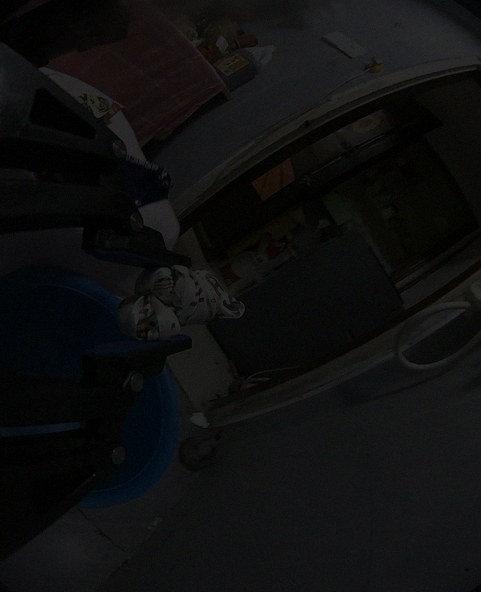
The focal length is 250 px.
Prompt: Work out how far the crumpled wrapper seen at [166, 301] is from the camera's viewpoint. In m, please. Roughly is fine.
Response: 0.10

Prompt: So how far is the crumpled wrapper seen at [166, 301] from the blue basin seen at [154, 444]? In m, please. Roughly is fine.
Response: 0.23

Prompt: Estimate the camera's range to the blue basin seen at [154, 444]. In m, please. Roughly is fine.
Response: 0.24

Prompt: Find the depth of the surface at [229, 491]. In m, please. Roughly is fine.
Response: 0.52

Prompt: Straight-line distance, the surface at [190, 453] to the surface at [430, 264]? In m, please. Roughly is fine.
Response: 1.94

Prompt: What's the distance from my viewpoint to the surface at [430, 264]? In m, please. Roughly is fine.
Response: 1.44

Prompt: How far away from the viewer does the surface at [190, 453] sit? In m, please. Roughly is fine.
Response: 0.68

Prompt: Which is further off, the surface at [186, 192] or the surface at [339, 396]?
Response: surface at [186, 192]

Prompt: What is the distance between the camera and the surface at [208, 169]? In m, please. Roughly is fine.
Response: 0.72

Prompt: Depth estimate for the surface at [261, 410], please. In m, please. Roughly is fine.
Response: 0.76

